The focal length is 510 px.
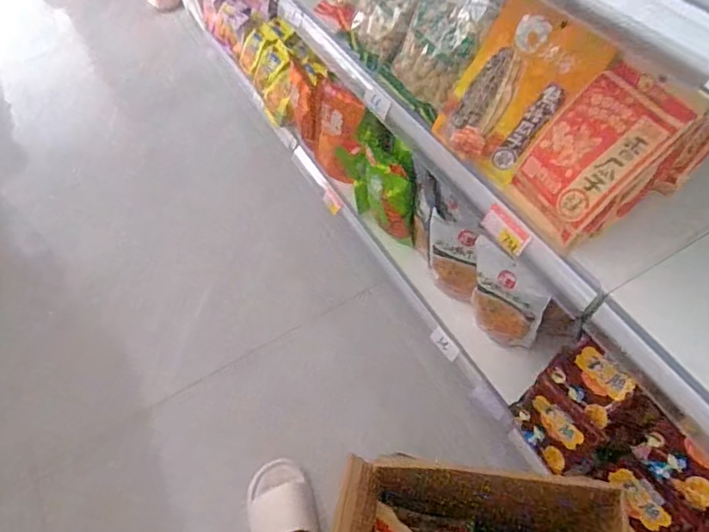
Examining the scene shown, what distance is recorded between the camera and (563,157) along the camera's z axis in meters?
0.62

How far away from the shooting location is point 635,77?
585 millimetres

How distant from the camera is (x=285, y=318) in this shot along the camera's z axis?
1.36 metres

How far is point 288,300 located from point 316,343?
149mm

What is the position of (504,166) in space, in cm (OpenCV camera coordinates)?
(20.4, -13.5, 69.1)

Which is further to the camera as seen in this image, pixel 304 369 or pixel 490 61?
pixel 304 369

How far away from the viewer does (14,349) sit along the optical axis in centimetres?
144.4

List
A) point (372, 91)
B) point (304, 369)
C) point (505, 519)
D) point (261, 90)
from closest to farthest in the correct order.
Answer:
point (505, 519) → point (372, 91) → point (304, 369) → point (261, 90)

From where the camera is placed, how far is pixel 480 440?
94.0cm

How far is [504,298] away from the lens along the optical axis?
902 millimetres

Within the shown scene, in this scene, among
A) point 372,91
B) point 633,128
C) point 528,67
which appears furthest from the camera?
point 372,91

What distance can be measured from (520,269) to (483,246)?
0.290 ft

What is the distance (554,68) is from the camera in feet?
2.08

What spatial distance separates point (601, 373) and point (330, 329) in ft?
2.22

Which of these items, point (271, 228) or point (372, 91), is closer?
point (372, 91)

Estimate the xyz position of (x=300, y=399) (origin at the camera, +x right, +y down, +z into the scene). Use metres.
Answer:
(-0.135, 0.335, 1.296)

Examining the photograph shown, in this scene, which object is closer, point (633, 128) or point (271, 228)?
point (633, 128)

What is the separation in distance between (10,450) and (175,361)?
0.46m

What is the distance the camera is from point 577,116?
0.62 metres

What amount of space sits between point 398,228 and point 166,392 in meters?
0.76

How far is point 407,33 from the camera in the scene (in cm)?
79.6

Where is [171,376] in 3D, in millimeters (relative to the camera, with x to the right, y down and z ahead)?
(-479, 290, 1356)

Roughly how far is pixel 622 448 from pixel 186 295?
1.22 m
